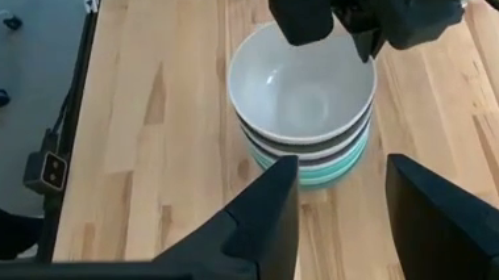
Should you shift left or right to be lined up with the top white bowl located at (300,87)?
left
How far should the end effector advance along its axis to be level with the top white bowl? (in centimetres) Digits only.
39.4
